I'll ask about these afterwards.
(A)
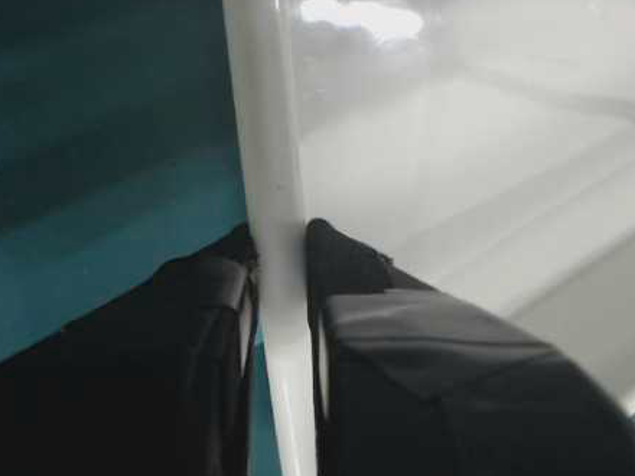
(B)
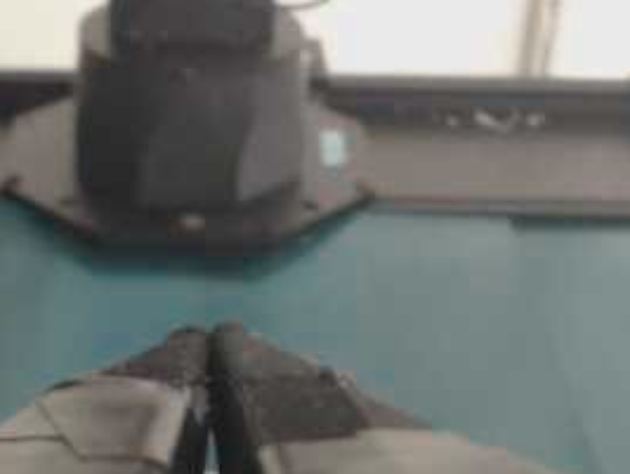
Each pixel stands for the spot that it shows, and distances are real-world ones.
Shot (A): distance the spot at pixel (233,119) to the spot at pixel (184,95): 0.5in
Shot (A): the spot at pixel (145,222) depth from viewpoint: 6.9in
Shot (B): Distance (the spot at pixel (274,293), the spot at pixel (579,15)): 33.8in
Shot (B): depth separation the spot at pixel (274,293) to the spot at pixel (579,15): 30.3in
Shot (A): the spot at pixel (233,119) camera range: 6.9in
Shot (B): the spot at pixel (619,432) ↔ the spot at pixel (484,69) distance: 36.4in
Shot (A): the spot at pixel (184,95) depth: 6.6in
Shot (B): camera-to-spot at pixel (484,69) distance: 61.7in
